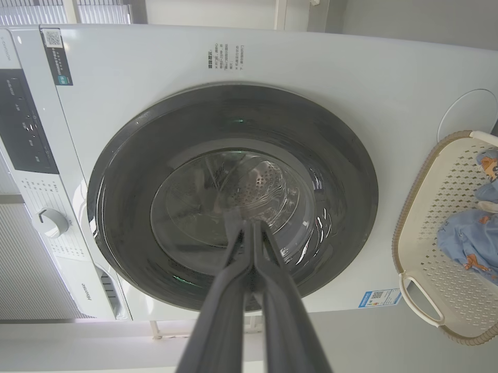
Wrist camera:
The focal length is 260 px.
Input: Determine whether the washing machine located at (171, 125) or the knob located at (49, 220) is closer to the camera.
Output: The washing machine is nearer the lens.
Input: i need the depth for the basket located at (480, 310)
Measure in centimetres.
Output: Estimated at 38.6 centimetres.
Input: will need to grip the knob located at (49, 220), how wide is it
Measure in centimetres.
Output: I'd say 4.9 centimetres.
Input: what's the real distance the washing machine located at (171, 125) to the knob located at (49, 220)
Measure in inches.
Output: Looks like 11.1 inches.
